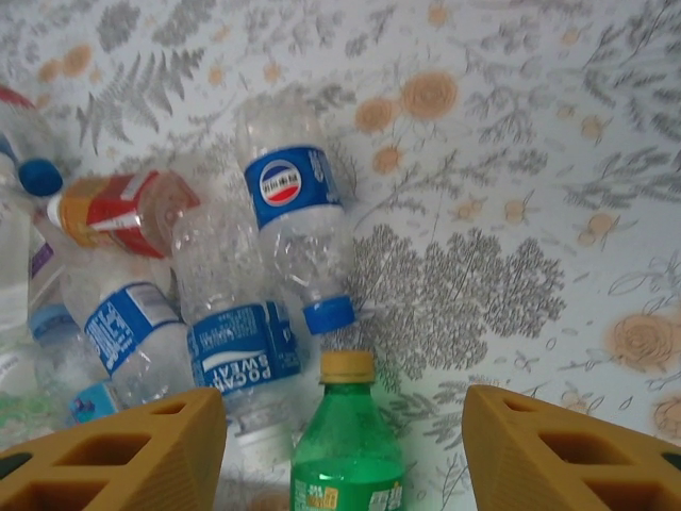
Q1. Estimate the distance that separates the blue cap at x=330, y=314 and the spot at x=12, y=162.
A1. I'd say 313 mm.

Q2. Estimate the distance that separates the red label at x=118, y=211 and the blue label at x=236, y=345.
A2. I'd say 134 mm.

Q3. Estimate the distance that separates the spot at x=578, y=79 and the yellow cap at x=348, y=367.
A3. I'd say 231 mm.

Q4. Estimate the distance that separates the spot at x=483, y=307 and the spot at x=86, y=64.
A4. I'd say 464 mm.

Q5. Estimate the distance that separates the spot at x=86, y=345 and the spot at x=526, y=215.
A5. I'd say 339 mm.

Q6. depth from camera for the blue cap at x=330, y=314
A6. Depth: 251 mm.

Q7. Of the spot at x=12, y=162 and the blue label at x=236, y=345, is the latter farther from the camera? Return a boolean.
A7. False

